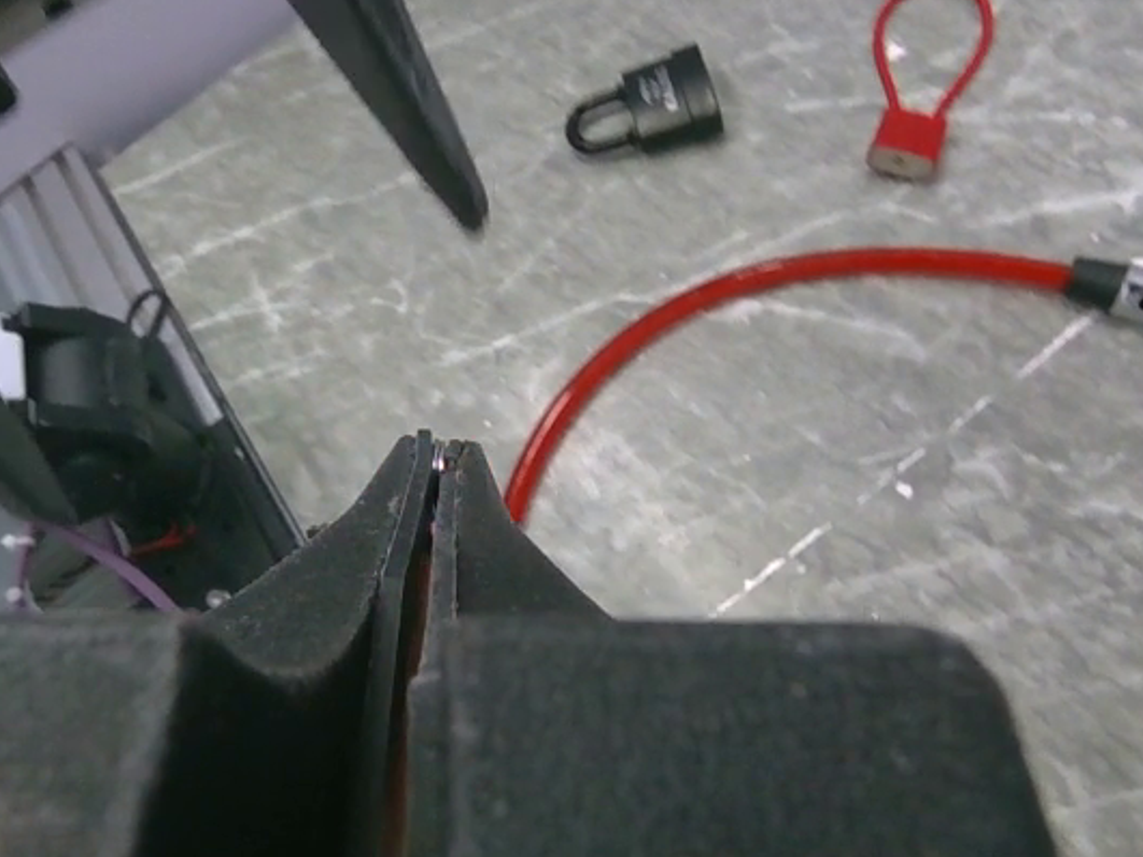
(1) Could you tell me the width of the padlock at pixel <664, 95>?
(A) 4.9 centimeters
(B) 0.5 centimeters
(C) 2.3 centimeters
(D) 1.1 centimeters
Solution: A
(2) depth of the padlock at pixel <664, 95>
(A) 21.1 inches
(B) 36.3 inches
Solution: A
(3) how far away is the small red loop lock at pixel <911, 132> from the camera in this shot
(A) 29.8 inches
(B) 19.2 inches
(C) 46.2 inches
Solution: B
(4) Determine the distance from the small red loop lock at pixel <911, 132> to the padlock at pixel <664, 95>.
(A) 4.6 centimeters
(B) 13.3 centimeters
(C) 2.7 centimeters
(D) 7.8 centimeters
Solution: B
